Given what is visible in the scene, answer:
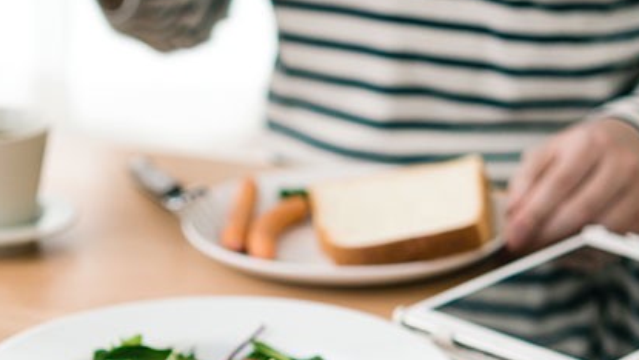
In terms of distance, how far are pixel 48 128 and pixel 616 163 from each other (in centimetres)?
47

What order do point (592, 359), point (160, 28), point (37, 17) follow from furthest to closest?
point (37, 17) → point (160, 28) → point (592, 359)

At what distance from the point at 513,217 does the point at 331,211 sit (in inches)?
5.9

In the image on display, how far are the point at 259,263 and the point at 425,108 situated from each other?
22.0 inches

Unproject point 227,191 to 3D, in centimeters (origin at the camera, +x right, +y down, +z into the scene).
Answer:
(-8, 1, 129)

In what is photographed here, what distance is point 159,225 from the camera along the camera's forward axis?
4.12ft

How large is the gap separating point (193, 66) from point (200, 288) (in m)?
1.99

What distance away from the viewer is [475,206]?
1187 millimetres

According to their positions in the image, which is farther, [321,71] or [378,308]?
[321,71]

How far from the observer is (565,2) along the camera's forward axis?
5.24ft

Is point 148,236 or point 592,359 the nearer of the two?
point 592,359

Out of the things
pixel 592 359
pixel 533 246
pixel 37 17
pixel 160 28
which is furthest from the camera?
pixel 37 17

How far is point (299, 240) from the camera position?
1.23m

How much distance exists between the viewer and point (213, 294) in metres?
1.11

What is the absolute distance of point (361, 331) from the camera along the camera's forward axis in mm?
985

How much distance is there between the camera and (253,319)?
1017 mm

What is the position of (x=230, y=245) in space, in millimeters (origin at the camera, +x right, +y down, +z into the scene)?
(-73, 53, 1185)

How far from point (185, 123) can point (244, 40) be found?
0.21m

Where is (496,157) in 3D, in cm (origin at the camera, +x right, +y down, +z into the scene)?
(19, -2, 159)

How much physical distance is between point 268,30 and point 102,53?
374mm

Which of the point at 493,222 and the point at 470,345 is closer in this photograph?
the point at 470,345

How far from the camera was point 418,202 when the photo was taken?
3.98 ft

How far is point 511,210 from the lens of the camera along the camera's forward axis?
121 cm
